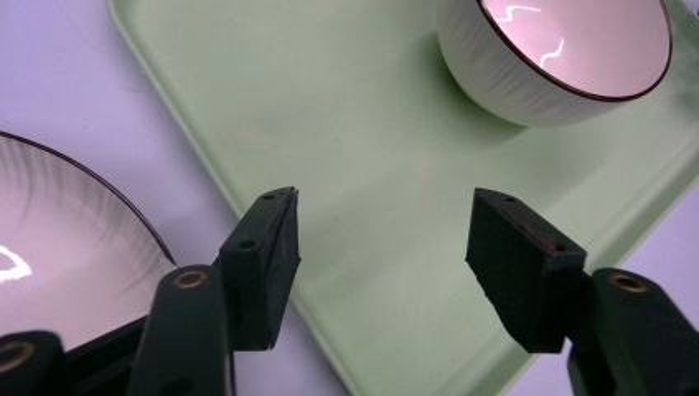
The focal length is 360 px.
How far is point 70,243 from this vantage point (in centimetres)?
17.4

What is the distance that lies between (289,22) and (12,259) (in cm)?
21.7

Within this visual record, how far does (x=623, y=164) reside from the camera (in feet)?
1.038

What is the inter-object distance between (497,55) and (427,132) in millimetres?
74

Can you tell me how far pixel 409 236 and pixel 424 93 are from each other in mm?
116

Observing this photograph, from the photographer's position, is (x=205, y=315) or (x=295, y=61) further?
(x=295, y=61)

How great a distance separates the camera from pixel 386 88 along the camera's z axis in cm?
27.2

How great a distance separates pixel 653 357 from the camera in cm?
5.3

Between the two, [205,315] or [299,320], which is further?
[299,320]

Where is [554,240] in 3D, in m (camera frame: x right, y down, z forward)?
(0.044, 0.009, 0.076)

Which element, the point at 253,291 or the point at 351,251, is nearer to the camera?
the point at 253,291

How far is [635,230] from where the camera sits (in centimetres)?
29.3

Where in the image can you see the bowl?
(559,56)

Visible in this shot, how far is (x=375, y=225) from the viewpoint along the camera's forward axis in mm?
239

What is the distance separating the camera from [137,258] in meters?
0.177

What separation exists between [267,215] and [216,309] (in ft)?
0.098

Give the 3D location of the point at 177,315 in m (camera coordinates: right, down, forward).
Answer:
(-0.029, 0.020, 0.060)

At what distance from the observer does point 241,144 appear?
0.727ft
